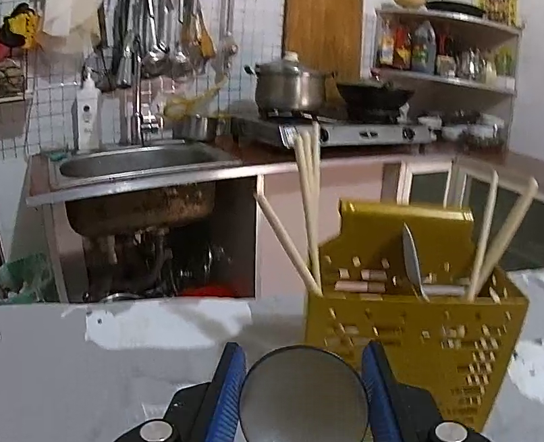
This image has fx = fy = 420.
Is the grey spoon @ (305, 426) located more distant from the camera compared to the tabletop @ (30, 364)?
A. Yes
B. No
B.
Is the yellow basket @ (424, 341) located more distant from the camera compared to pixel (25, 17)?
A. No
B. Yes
A.
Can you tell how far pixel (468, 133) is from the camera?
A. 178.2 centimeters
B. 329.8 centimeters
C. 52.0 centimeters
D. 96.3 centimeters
A.
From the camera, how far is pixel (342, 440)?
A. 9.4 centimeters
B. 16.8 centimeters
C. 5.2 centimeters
A.
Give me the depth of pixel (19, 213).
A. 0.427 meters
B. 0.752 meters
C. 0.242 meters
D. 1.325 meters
D.
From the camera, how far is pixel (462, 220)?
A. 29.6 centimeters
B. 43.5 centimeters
A.
